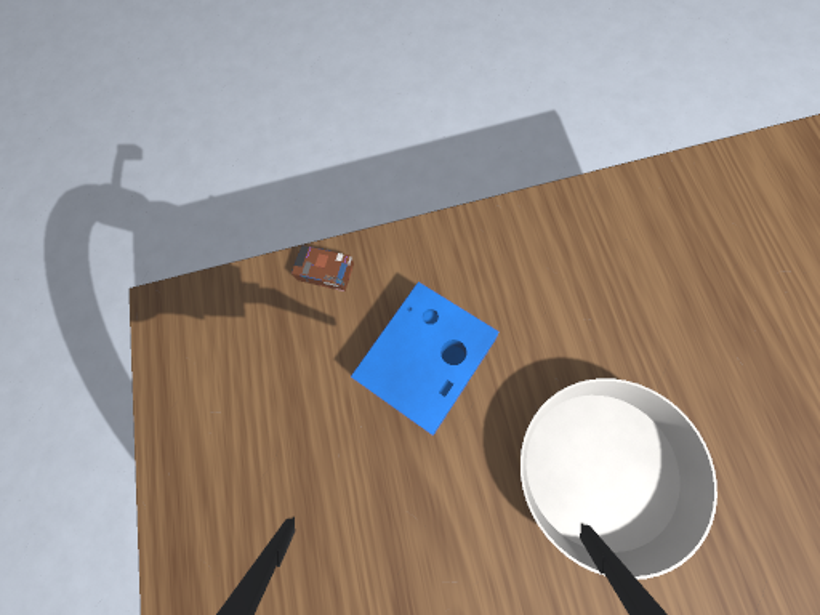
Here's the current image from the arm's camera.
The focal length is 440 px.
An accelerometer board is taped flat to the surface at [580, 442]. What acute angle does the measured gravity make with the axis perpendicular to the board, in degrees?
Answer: around 0 deg
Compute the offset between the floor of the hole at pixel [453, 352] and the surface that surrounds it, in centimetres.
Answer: around 2.8cm
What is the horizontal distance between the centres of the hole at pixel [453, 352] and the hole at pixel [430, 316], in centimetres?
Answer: around 3.8cm
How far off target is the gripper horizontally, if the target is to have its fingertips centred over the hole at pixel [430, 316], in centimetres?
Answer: around 13.6cm
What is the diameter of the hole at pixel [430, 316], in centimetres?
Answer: around 1.4cm
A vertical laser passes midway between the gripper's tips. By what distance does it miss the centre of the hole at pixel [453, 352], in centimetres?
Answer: around 10.4cm
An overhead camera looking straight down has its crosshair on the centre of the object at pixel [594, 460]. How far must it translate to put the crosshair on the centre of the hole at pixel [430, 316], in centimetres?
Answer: around 19.0cm
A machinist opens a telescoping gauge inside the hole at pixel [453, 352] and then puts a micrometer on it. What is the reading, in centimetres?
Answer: around 2.2cm
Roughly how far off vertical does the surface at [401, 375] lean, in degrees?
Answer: around 90 deg
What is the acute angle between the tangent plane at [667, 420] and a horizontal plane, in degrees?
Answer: around 76 deg
